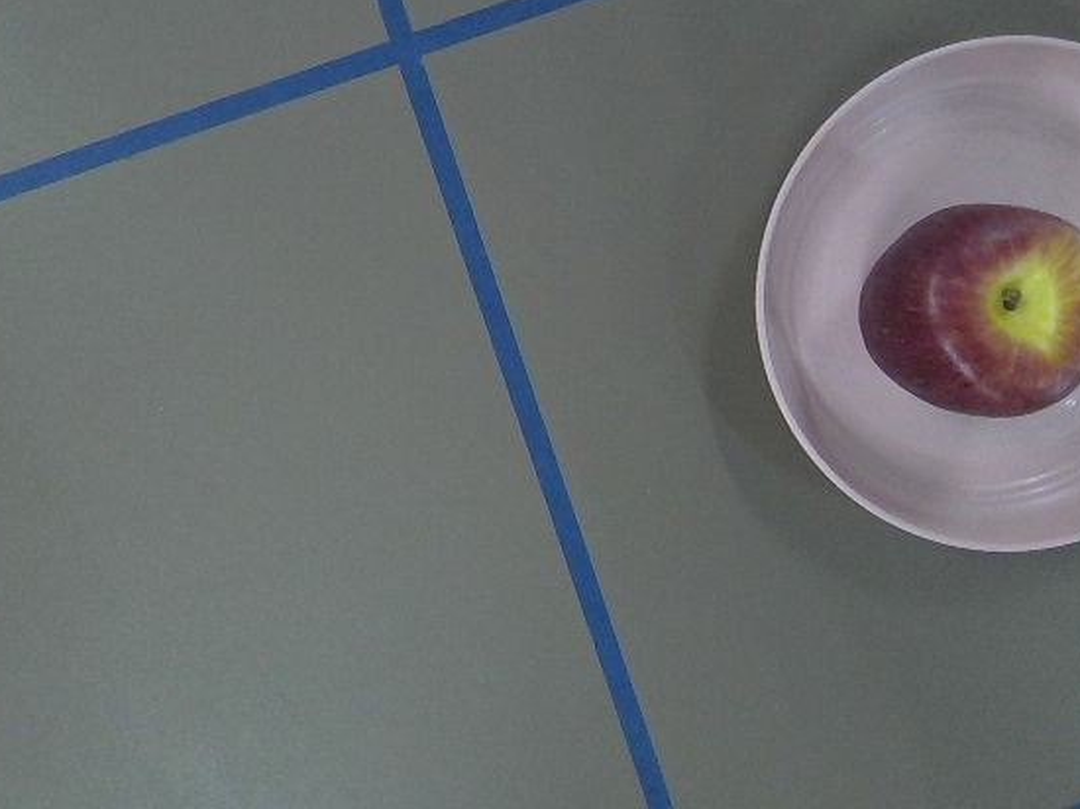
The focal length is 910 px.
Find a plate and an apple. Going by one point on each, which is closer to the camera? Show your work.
Plate: at (994, 120), depth ≈ 36.5 cm
Apple: at (980, 313), depth ≈ 30.8 cm
Comparison: 30.8 < 36.5
Closer: apple
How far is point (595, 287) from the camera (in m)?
0.380
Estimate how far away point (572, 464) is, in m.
0.384
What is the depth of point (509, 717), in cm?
38.8
